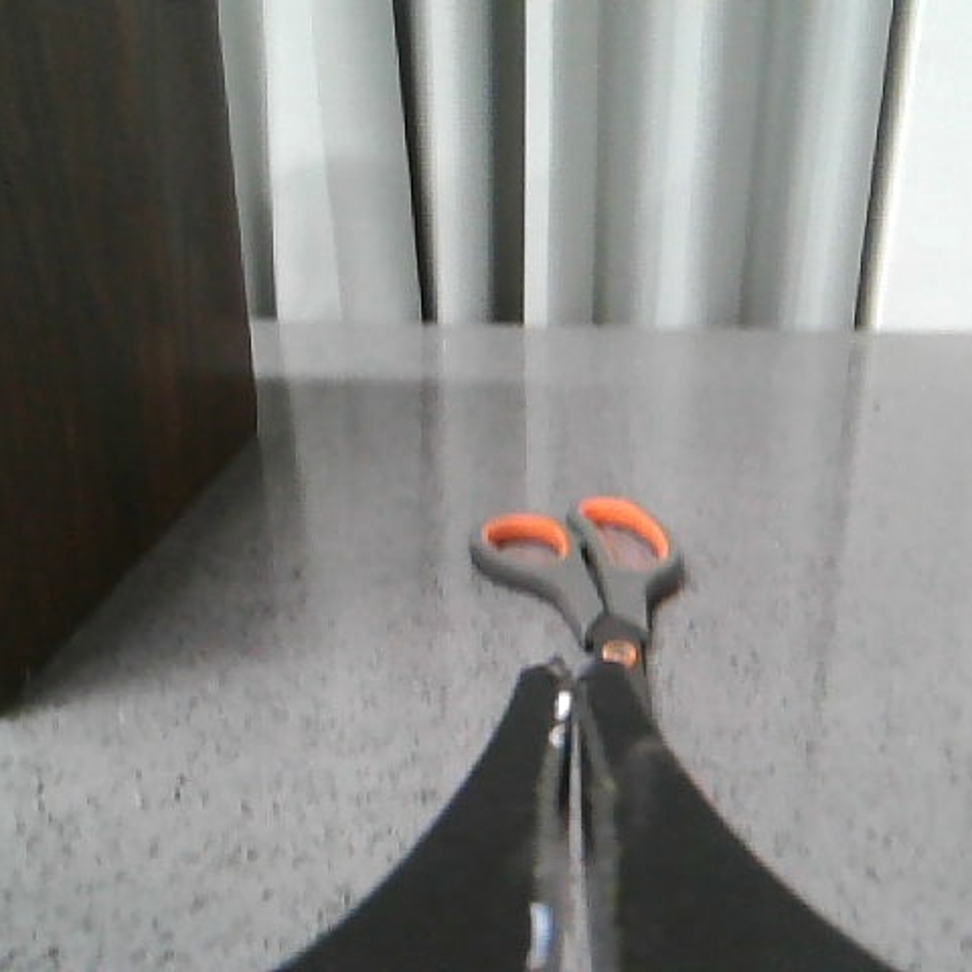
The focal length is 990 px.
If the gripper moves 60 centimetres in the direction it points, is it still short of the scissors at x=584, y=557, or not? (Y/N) N
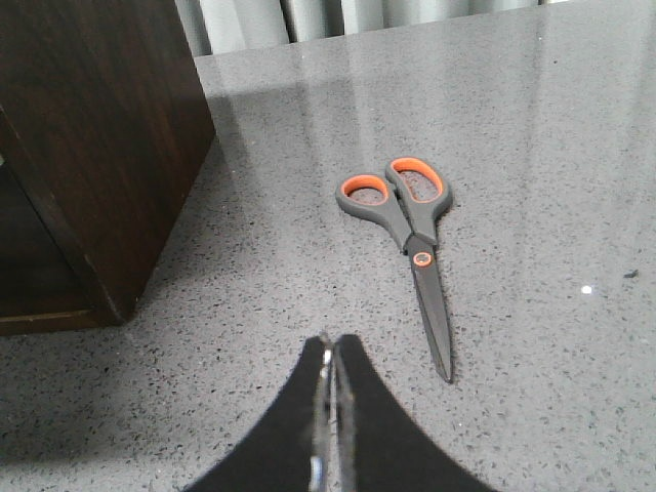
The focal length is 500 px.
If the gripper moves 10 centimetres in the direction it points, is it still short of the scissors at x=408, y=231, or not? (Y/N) Y
